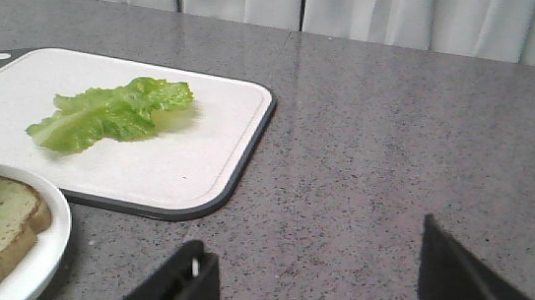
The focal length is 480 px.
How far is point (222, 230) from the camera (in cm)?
37.8
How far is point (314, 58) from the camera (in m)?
0.673
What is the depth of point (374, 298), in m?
0.339
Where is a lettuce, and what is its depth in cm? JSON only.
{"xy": [113, 111], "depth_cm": 47.1}
